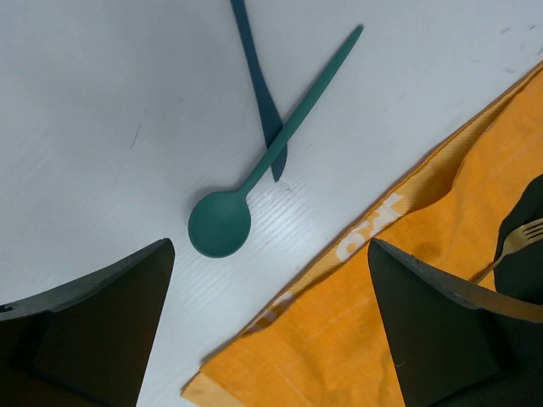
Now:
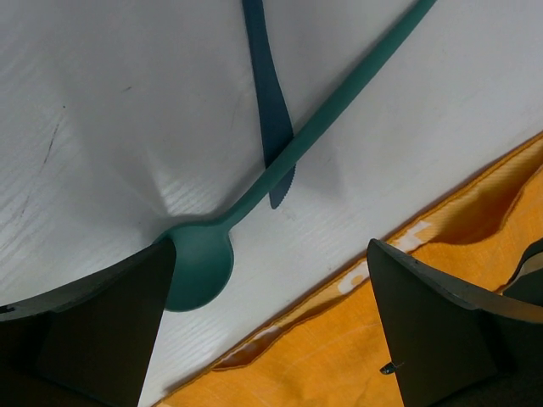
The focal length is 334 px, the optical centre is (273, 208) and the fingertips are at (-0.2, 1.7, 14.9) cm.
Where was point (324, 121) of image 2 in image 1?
[303, 113]
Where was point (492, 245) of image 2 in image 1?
[450, 204]
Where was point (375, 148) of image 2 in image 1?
[342, 135]
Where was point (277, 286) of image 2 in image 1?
[287, 252]
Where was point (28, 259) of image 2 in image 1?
[115, 218]
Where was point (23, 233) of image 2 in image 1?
[113, 198]
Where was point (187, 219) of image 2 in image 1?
[217, 189]
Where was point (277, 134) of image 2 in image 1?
[272, 125]
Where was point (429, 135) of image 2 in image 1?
[380, 124]
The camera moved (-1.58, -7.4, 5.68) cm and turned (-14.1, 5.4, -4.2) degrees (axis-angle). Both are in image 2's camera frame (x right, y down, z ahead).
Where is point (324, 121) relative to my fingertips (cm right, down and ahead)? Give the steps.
Match in image 1: (303, 113)
Lens distortion: small
With the camera's turn undone = (303, 113) rotated by (14.1, -5.4, 4.2) degrees = (284, 18)
Parallax in y = 18 - 121 = -103 px
Pixels from centre = 18 - 208 = -190 px
Depth = (focal length × move down - pixels from centre × move ahead) / parallax = (334 × (-7.4) - (-190) × 5.68) / (-103) = (-2471.6 - (-1079.2)) / (-103) = -1392.4 / (-103) = 13.5 cm
Right of the camera = (x - centre x) × depth / focal length = (324 - 273) × 13.5 / 334 = 2.1 cm
Down from the camera = (y - centre y) × depth / focal length = (121 - 208) × 13.5 / 334 = -3.5 cm
From the fingertips = (right, down, depth) - fingertips = (2.1, -3.5, 13.5) - (-0.2, 1.7, 14.9) = (2.3, -5.2, -1.4) cm
Between the fingers? no
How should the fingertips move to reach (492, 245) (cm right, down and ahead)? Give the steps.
Match in image 1: (450, 204)
Lens distortion: small
With the camera's turn undone = (450, 204) rotated by (14.1, -5.4, 4.2) degrees = (419, 134)
Parallax in y = 134 - 245 = -111 px
Pixels from centre = 134 - 208 = -74 px
Depth = (focal length × move down - pixels from centre × move ahead) / parallax = (334 × (-7.4) - (-74) × 5.68) / (-111) = (-2471.6 - (-420.32)) / (-111) = -2051.28 / (-111) = 18.5 cm
Right of the camera ≈ 12.3 cm
Down from the camera ≈ 2.1 cm
From the fingertips = (right, down, depth) - fingertips = (12.3, 2.1, 18.5) - (-0.2, 1.7, 14.9) = (12.5, 0.4, 3.6) cm
Between the fingers? no
